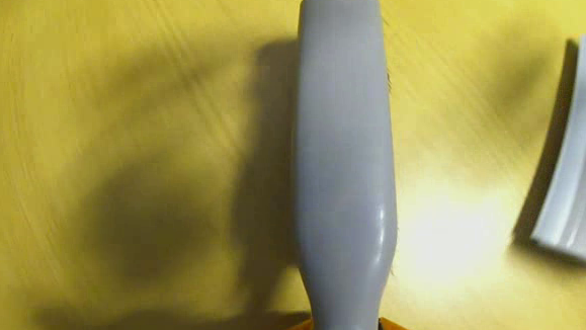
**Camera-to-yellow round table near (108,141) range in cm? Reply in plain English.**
From the lens, the yellow round table near (108,141) is about 14.8 centimeters away.

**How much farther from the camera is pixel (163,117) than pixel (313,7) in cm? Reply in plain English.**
Relative to the camera, pixel (163,117) is deeper than pixel (313,7) by 3.7 centimeters.

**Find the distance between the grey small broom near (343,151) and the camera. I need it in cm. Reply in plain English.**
The camera's distance to the grey small broom near (343,151) comes out to 9.7 centimeters.

